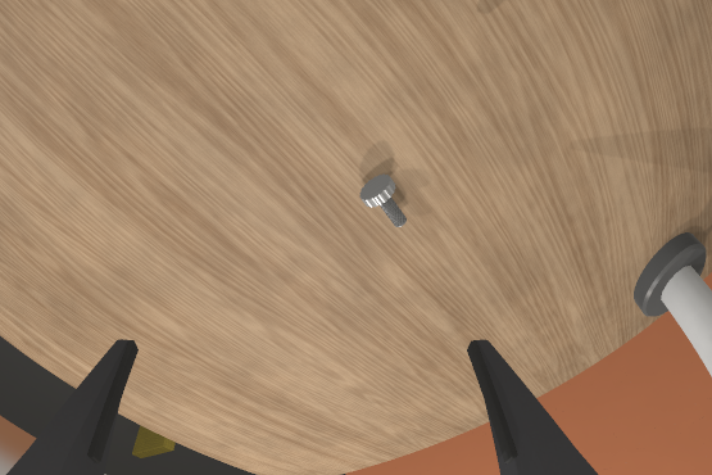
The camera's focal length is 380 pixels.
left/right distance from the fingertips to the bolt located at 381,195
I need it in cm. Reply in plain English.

The lateral shift required before the jaws line up with the bolt located at 381,195 is 3.9 centimetres to the right.

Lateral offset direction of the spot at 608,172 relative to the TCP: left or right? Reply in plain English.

The spot at 608,172 is positioned to the gripper's right.

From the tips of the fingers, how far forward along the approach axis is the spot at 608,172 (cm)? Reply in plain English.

Only counting the approach direction, the spot at 608,172 is forward of the fingertip plane by 11.9 centimetres.

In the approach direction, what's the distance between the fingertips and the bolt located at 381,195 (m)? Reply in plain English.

For the fingertips to be even with the bolt located at 381,195, the arm must advance 0.104 metres.

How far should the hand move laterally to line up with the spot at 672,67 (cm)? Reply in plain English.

The TCP must translate sideways to align with the spot at 672,67, by 24.0 centimetres to the right.

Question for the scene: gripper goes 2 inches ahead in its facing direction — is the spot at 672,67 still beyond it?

Yes

